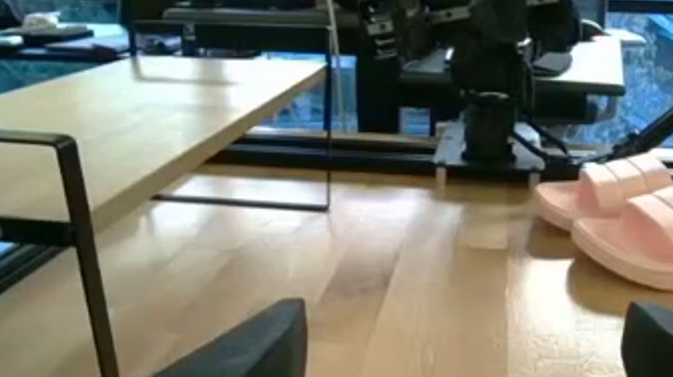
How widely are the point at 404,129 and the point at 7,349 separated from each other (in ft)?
2.621

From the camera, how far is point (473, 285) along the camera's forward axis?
509mm

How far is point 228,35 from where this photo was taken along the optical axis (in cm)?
119.0

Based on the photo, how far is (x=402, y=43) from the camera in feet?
1.890

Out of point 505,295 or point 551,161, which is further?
point 551,161

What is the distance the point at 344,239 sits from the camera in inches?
23.71

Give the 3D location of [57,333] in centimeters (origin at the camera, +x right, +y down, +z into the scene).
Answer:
(-18.8, 10.0, 46.2)

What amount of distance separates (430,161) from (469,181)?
5.3 cm

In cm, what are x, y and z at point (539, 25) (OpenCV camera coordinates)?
(18.8, -15.1, 58.7)

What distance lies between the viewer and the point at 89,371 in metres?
0.415

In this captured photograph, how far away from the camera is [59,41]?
7.013 ft

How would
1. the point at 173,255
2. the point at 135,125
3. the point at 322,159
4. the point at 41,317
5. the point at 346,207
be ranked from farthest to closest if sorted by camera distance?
the point at 322,159 > the point at 346,207 > the point at 173,255 > the point at 41,317 > the point at 135,125

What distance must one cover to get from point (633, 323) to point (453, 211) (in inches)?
22.46

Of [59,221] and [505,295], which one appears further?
[505,295]

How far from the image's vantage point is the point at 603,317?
455 millimetres

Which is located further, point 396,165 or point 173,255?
point 396,165

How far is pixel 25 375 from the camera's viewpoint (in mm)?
414

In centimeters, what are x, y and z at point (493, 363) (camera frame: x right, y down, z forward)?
(10.2, 11.3, 40.6)

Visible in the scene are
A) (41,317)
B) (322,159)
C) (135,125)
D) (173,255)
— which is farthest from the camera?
(322,159)

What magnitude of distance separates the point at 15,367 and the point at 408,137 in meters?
0.562

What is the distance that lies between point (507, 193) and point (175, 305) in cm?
38.4

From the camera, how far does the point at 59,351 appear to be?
44.0 centimetres

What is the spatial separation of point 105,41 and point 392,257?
1843 mm
